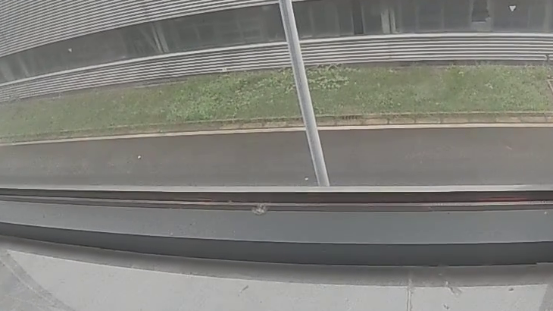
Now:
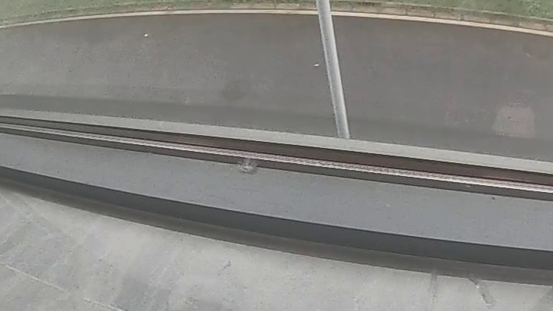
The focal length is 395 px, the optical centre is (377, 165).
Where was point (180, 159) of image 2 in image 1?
[207, 210]
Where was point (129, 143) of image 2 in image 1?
[164, 201]
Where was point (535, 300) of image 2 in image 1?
[495, 287]
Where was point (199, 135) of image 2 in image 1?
[222, 190]
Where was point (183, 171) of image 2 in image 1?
[210, 218]
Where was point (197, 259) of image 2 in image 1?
[221, 285]
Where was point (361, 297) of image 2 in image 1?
[354, 298]
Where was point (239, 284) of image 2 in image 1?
[255, 299]
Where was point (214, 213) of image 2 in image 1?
[235, 246]
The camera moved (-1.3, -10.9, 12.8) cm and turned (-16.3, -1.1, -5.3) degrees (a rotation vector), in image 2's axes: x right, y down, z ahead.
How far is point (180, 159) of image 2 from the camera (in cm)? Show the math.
Same point in image 1: (207, 210)
Lens distortion: too large to triangulate
Depth: about 42.8 cm
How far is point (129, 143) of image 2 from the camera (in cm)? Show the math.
Same point in image 1: (164, 201)
Lens distortion: too large to triangulate
Depth: about 43.3 cm
